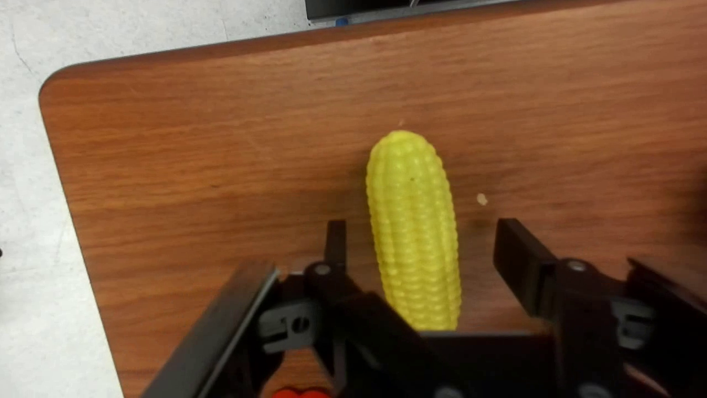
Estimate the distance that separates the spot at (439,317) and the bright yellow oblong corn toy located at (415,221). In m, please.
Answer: 0.045 meters
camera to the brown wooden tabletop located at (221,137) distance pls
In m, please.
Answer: 0.185 meters
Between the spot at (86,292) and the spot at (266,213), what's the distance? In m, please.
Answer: 1.118 meters
